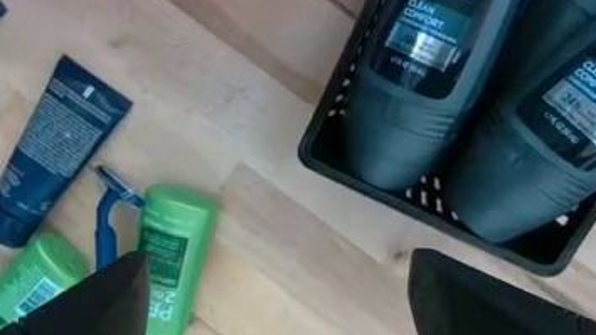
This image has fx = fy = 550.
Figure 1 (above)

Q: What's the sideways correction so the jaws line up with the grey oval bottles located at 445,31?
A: Right: 0.058 m.
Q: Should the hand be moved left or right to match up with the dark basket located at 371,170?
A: Right.
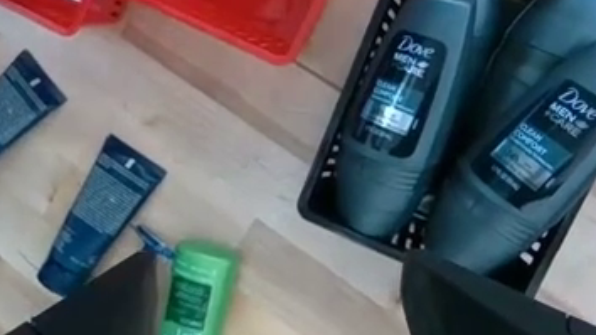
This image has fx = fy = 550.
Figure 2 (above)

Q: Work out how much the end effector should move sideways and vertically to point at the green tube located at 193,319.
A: Left: 0.038 m; down: 0.128 m.
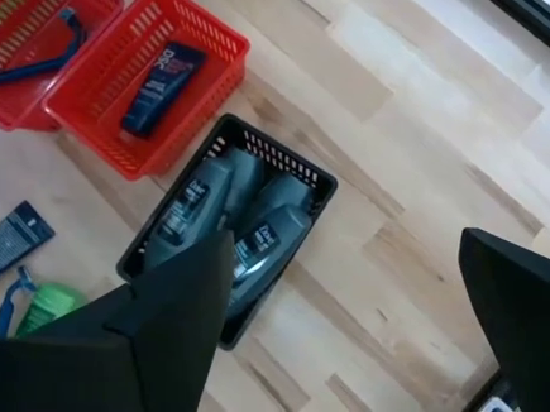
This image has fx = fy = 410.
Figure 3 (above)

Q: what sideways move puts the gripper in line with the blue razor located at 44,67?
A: Left: 0.279 m.
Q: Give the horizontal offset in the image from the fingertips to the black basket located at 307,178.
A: Left: 0.019 m.
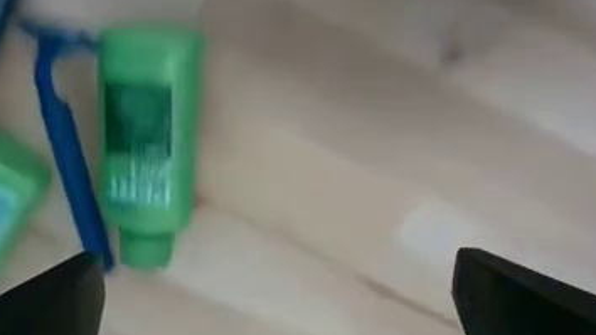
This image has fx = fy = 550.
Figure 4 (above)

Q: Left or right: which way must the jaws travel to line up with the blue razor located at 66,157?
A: Left.
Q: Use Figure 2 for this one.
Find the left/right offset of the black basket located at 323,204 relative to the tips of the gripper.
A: Right: 0.030 m.
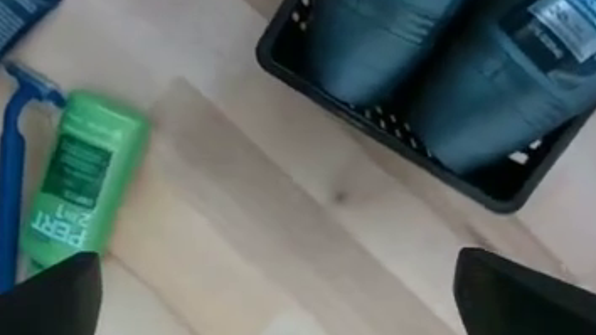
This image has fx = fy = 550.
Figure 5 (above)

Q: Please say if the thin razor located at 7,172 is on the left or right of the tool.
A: Left.
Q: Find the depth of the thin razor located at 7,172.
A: 0.247 m.
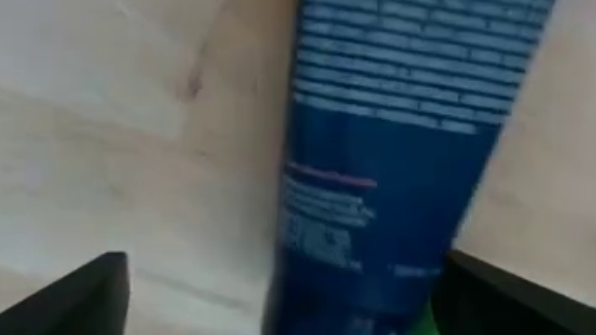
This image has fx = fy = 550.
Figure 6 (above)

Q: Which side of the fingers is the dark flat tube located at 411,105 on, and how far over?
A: Right: 0.016 m.
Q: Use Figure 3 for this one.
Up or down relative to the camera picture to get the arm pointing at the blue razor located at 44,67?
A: Up.
